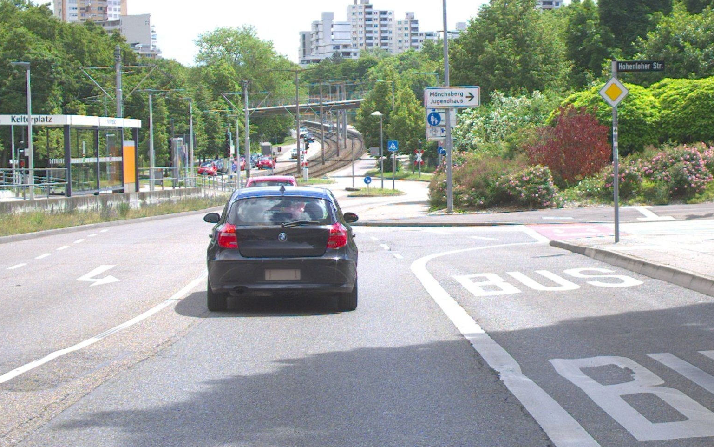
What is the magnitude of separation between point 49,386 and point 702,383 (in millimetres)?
4695

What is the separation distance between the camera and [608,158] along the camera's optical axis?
1906 inches

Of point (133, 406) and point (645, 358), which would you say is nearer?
point (133, 406)

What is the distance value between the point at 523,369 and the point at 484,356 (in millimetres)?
923

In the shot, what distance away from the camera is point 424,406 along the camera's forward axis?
1060cm

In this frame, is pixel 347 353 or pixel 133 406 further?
pixel 347 353

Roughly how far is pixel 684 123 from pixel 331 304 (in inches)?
1550

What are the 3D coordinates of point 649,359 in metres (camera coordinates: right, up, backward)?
(2.34, -1.08, -12.74)

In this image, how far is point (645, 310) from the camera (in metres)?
16.9

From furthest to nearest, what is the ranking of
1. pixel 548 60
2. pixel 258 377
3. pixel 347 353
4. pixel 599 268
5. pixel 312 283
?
pixel 548 60
pixel 599 268
pixel 312 283
pixel 347 353
pixel 258 377

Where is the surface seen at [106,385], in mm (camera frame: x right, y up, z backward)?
(-1841, -1181, -11753)

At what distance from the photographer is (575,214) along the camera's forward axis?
41452 mm

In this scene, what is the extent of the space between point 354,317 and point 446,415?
22.8 feet

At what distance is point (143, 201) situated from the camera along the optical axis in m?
49.7

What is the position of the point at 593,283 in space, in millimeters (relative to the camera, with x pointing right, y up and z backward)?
(3062, -775, -20603)

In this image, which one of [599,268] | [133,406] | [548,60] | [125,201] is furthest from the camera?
[548,60]

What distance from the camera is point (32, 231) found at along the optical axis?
35.8m

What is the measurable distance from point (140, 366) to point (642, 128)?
148ft

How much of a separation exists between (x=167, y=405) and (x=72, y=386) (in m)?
1.25

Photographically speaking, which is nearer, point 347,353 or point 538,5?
point 347,353

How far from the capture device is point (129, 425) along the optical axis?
987 centimetres

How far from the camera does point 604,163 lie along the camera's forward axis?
4835cm

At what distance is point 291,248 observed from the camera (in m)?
17.0
